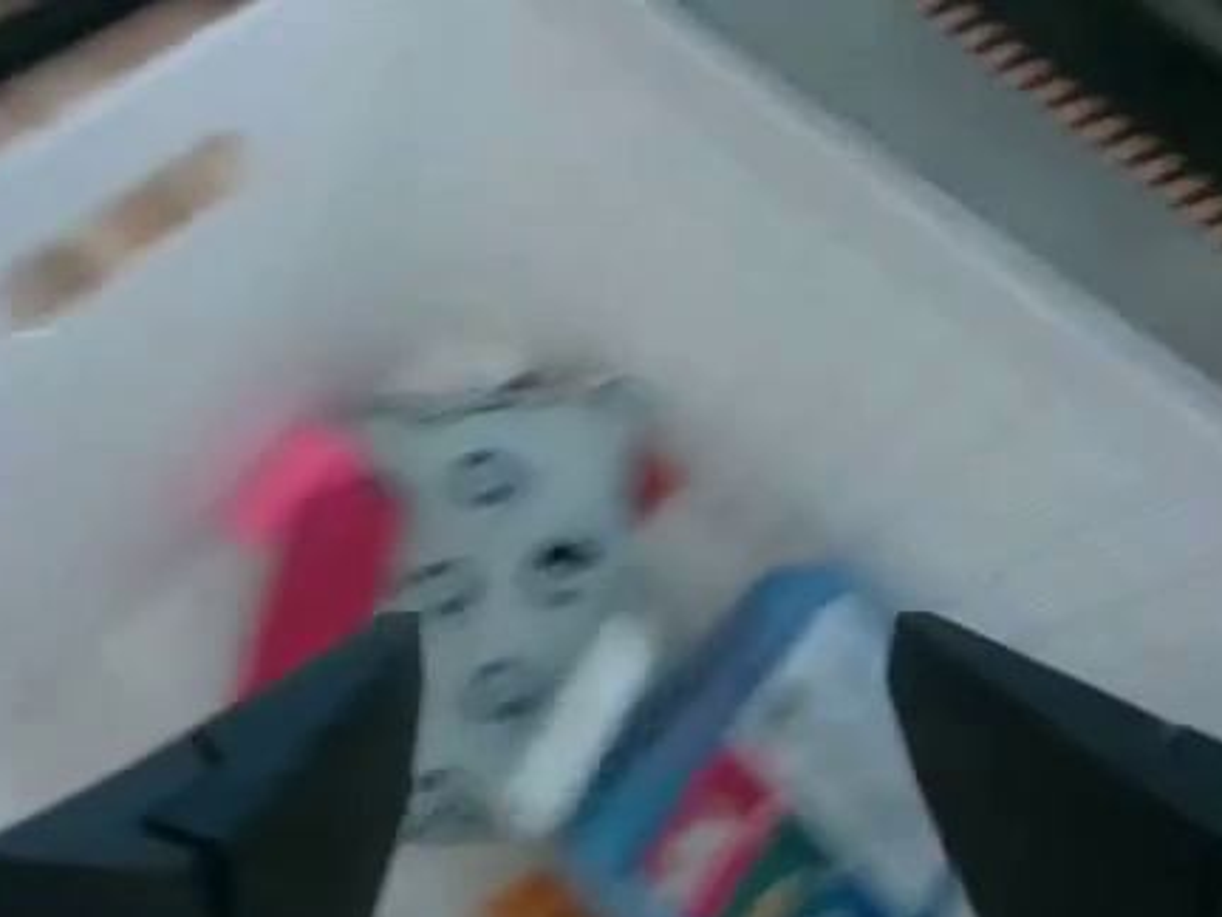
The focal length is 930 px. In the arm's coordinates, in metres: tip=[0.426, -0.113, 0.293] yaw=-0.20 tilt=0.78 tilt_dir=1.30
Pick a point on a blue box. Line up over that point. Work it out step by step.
Blue box: pixel (765, 759)
Where the gripper would land: (568, 839)
Offset right in the image ≈ 0.072 m
Offset up in the image ≈ 0.028 m
Image right, in the arm's axes = (cos(yaw), sin(yaw)) = (cos(-0.20), sin(-0.20)) = (0.980, -0.199)
Image up, in the arm's axes = (-sin(yaw), cos(yaw)) = (0.199, 0.980)
Move = offset right · image right + offset up · image up = 0.072 · (0.980, -0.199) + 0.028 · (0.199, 0.980) = (0.076, 0.013) m
New position = tip + move = (0.426, -0.113) + (0.076, 0.013) = (0.502, -0.100) m
Length of the move = √(0.076² + 0.013²) = 0.077 m
Lined up before the move (within 0.02 m)? 0.077 ≥ 0.02, so no
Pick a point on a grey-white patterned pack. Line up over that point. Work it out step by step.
Grey-white patterned pack: pixel (504, 539)
Where the gripper would land: (568, 839)
Offset right in the image ≈ -0.028 m
Offset up in the image ≈ 0.114 m
Image right, in the arm's axes = (cos(yaw), sin(yaw)) = (cos(-0.20), sin(-0.20)) = (0.980, -0.199)
Image up, in the arm's axes = (-sin(yaw), cos(yaw)) = (0.199, 0.980)
Move = offset right · image right + offset up · image up = -0.028 · (0.980, -0.199) + 0.114 · (0.199, 0.980) = (-0.005, 0.117) m
New position = tip + move = (0.426, -0.113) + (-0.005, 0.117) = (0.421, 0.004) m
Length of the move = √((-0.005)² + 0.117²) = 0.117 m
Lined up before the move (within 0.02 m)? 0.117 ≥ 0.02, so no
